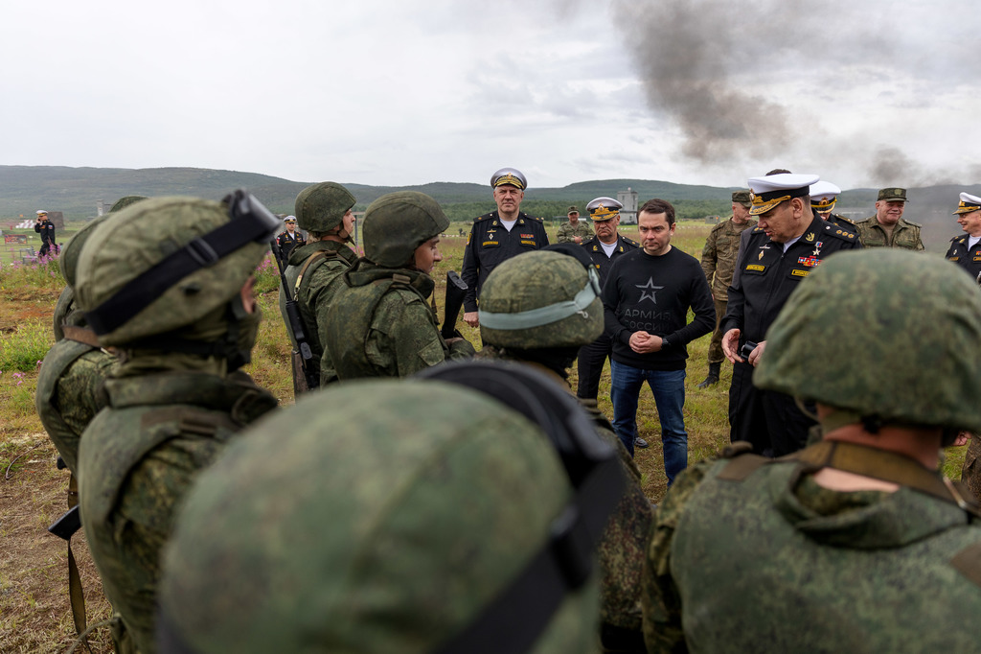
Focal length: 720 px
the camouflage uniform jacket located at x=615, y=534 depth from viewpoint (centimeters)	148
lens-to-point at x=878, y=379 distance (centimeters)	109
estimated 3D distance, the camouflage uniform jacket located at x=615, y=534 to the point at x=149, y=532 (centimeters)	87
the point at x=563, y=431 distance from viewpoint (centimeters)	87
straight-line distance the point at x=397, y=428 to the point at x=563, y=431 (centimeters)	24
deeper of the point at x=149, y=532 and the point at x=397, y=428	point at x=149, y=532
